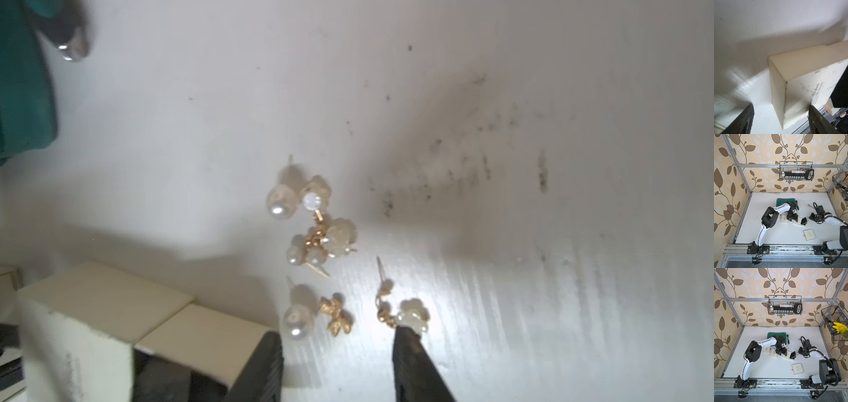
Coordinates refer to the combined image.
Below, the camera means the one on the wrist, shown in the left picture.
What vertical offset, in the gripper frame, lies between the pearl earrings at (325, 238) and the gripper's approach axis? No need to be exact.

Up: 1 cm

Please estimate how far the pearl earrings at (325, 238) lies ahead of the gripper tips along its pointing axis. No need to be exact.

4 cm

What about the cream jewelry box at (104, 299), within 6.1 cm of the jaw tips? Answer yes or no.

No

